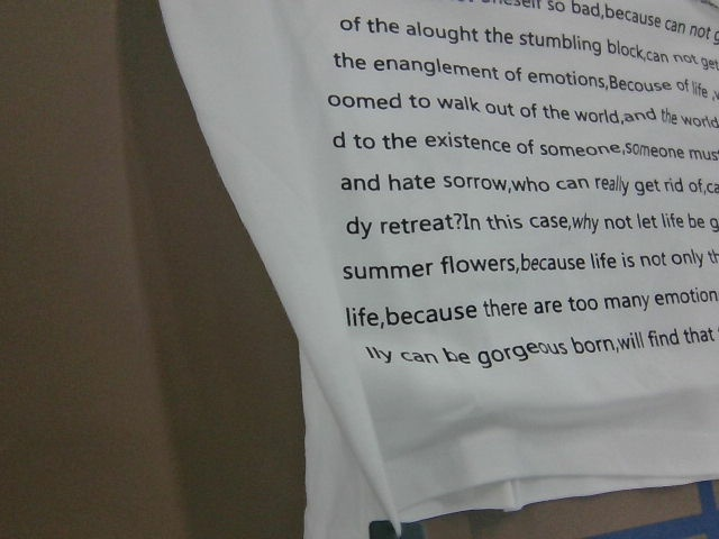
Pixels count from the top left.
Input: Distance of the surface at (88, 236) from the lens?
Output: about 8.7 in
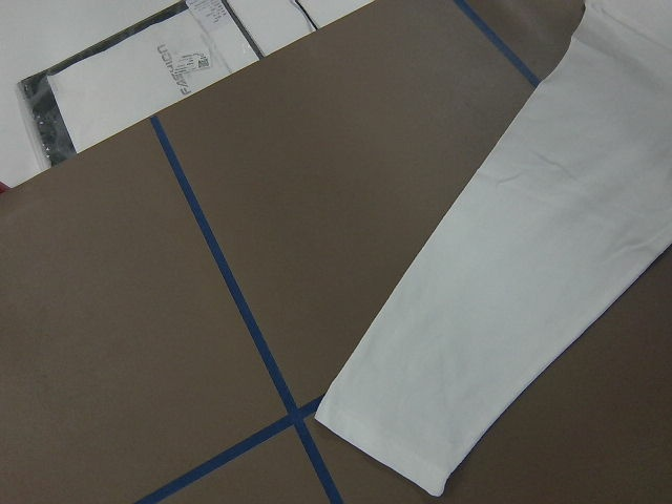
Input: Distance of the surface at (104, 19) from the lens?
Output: about 32.0 in
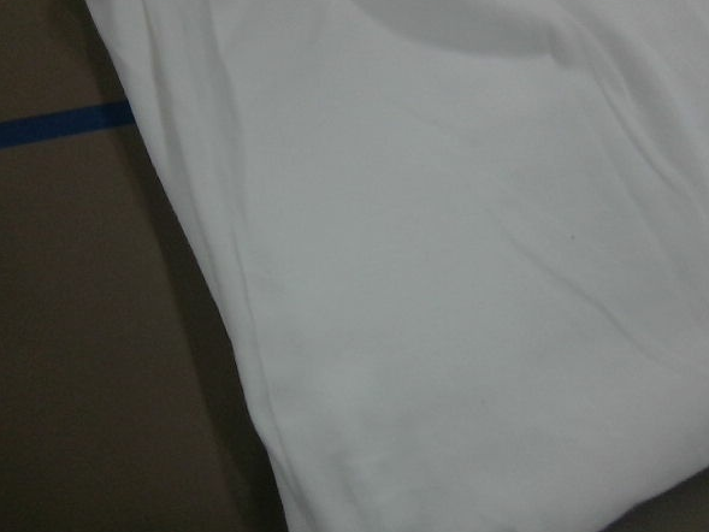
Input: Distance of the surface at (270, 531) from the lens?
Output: about 6.5 in
